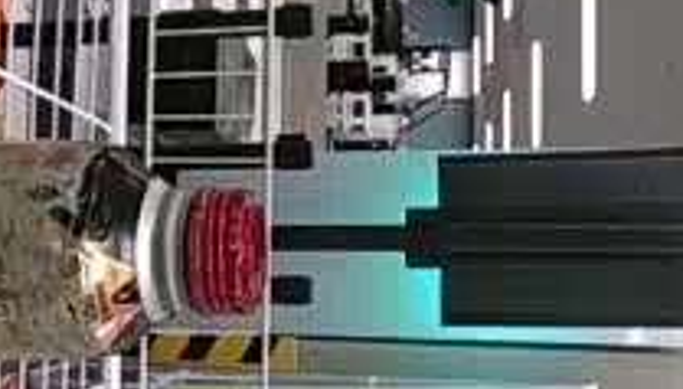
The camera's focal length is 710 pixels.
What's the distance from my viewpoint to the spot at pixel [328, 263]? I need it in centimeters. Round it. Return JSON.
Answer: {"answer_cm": 208}
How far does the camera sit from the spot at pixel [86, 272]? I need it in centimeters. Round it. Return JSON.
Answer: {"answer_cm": 17}
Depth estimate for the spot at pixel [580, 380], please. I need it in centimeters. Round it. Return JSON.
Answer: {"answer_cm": 199}
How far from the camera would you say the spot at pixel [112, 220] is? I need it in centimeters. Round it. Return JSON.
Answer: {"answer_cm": 17}
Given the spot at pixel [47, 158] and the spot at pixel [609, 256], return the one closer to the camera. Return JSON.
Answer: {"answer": "spot at pixel [47, 158]"}
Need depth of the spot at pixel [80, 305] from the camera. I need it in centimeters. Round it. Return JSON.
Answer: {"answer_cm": 17}
